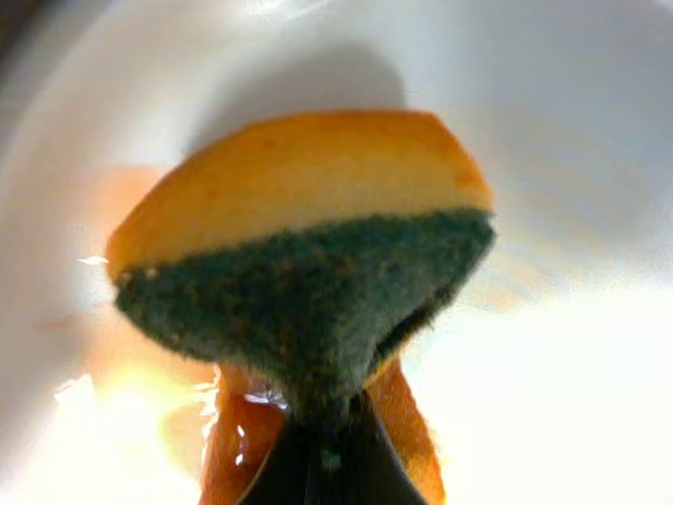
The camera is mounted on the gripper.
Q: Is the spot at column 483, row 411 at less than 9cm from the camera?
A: nope
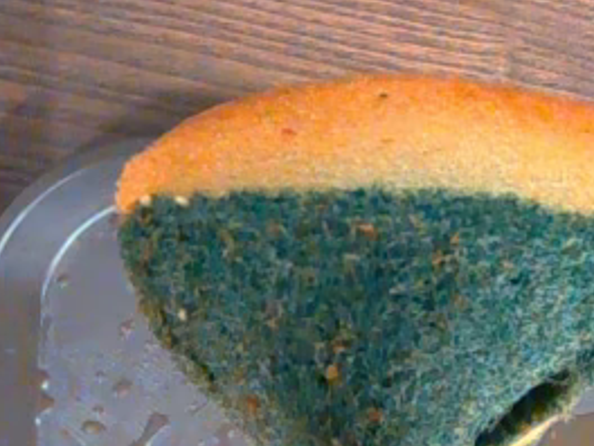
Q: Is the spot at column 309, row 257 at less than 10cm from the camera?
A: yep
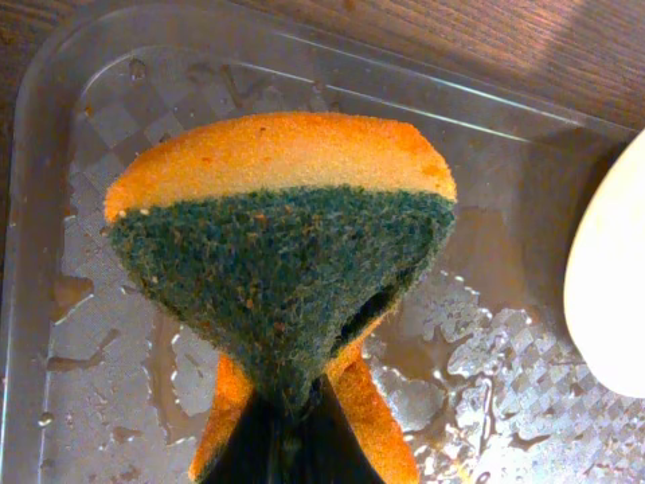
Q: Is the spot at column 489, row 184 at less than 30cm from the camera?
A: yep
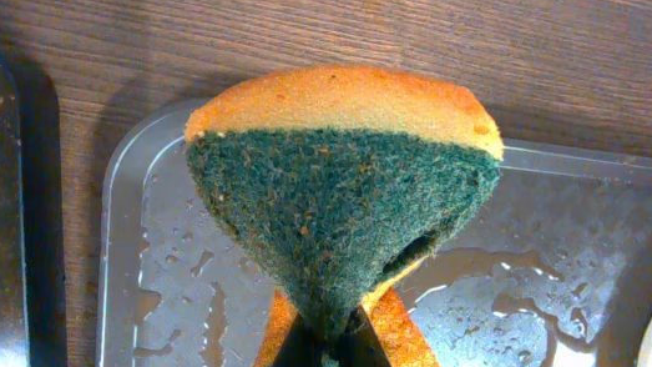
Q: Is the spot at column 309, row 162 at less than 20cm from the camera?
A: yep
